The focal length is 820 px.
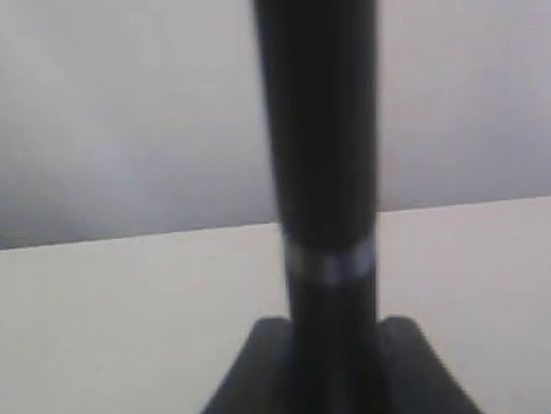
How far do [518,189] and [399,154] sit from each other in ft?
0.41

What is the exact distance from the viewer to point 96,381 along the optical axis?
0.81 m

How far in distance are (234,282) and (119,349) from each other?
0.427 feet

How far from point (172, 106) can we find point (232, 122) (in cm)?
7.4

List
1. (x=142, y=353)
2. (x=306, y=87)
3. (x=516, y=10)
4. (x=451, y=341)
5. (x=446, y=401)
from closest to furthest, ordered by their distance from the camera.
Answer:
(x=306, y=87) → (x=446, y=401) → (x=451, y=341) → (x=516, y=10) → (x=142, y=353)

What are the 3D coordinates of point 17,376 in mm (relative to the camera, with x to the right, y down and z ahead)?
(-267, 175, 887)

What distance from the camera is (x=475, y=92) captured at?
76.1 centimetres

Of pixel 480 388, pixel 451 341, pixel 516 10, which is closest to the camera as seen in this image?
pixel 480 388

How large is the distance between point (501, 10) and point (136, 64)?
0.41 meters

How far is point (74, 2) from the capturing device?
883mm

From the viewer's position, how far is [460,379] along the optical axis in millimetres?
597

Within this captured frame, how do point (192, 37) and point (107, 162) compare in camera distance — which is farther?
point (107, 162)

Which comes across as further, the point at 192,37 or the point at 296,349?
the point at 192,37

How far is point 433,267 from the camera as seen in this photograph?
71.0 cm

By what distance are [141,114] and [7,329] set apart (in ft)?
0.96

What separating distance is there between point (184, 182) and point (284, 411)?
3.047 feet

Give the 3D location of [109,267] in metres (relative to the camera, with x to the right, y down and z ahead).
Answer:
(-0.195, 0.071, 0.987)

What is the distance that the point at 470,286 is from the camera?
2.201ft

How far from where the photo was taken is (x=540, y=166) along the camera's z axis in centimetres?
78.4

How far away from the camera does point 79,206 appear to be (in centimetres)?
113.6

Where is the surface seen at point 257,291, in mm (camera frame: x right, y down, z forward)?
(-17, 82, 806)

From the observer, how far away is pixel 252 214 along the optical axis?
998 millimetres

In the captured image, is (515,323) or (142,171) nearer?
(515,323)
